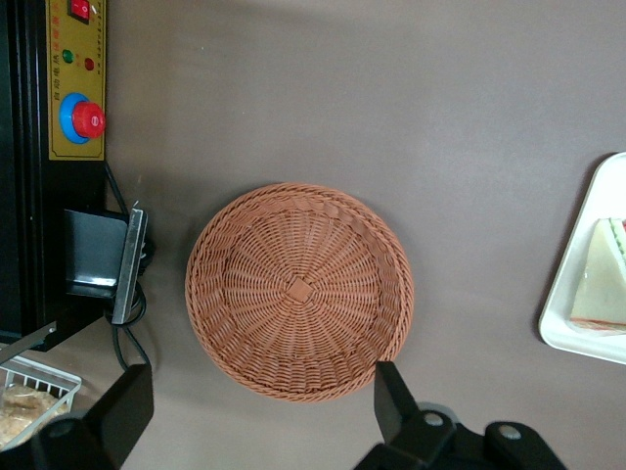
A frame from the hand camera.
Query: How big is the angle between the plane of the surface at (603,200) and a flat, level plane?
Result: 0 deg
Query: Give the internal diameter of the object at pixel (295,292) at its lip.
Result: 11 inches
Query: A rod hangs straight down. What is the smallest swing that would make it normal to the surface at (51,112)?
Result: 87 deg
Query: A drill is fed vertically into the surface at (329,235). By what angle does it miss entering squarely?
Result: 2 deg
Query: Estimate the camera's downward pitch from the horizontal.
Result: 78 deg
